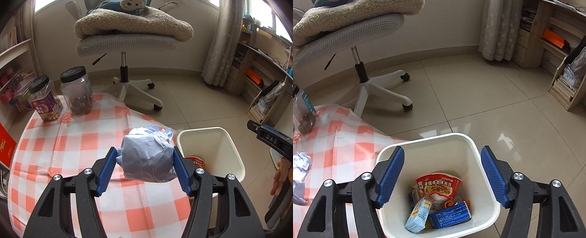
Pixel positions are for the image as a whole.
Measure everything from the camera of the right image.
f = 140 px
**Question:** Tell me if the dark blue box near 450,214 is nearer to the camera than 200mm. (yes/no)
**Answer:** No

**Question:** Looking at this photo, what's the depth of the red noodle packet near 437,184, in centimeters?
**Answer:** Close to 40.5cm.

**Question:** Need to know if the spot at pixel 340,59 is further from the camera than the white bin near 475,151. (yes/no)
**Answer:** Yes

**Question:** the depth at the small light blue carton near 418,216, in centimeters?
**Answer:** About 27.7cm from the camera.

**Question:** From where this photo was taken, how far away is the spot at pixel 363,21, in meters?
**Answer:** It's 0.326m away.

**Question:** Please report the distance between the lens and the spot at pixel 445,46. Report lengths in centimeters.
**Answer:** The depth is 118.0cm.

